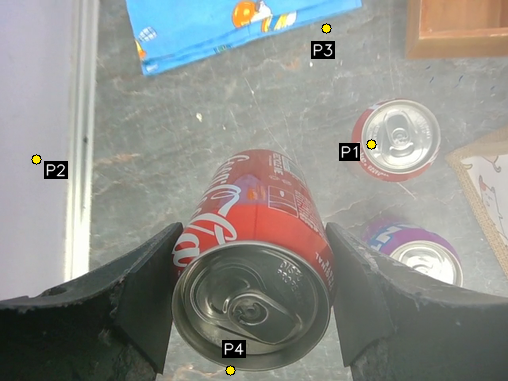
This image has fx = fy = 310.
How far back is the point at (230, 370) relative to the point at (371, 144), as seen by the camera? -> 139 millimetres.
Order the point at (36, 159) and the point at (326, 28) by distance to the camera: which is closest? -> The point at (326, 28).
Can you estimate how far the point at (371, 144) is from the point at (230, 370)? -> 310 millimetres.
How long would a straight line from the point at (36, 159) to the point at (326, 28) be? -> 405 millimetres.
